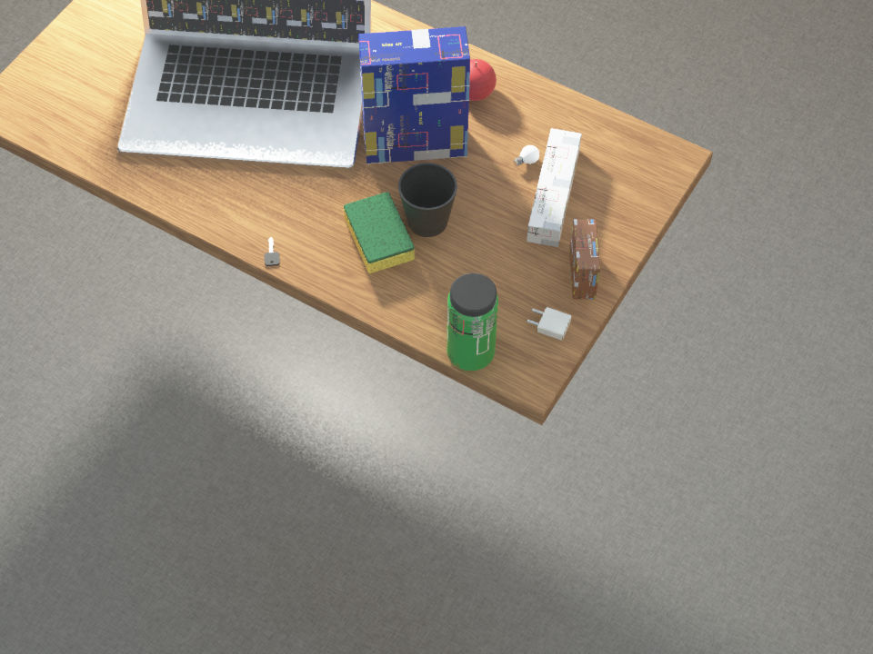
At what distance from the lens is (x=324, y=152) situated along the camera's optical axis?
2.292 meters

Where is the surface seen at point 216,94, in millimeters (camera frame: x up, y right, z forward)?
(344, -325, 2349)

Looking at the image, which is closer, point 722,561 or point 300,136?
point 300,136

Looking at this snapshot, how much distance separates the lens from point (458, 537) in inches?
118.16

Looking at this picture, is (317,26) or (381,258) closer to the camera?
(381,258)

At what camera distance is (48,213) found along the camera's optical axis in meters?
3.406

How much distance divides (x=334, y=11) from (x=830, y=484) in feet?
4.568

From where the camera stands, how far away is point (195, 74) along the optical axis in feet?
7.777

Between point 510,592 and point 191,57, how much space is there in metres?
1.171

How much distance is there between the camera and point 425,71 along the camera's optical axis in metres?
2.139

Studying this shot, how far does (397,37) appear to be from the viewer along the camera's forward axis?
2.148m

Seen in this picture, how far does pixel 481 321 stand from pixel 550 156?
0.361 m

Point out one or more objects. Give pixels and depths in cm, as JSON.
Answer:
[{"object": "cup", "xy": [427, 197], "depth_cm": 224.1}, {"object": "box", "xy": [584, 259], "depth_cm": 211.7}]

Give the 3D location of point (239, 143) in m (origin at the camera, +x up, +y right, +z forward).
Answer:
(0.266, -0.286, 2.300)

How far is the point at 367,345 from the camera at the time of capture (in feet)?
10.599

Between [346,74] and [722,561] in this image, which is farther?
[722,561]

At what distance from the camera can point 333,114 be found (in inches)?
91.73

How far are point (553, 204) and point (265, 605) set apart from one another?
43.33 inches
